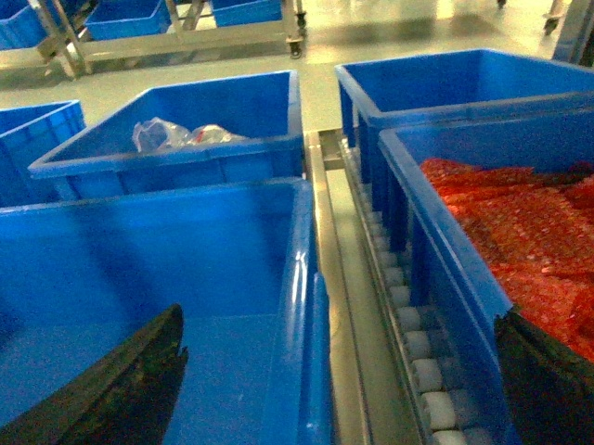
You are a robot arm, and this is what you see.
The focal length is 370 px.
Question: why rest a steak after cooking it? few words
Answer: so it holds onto its juices

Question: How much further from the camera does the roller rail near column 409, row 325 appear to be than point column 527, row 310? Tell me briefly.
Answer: About 99 millimetres.

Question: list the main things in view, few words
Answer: blue bins, red bagged items, clear plastic packaging, rollers

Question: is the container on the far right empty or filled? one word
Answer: Filled

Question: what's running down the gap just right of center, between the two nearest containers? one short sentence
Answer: It's a rail with a row of small whitish rollers.

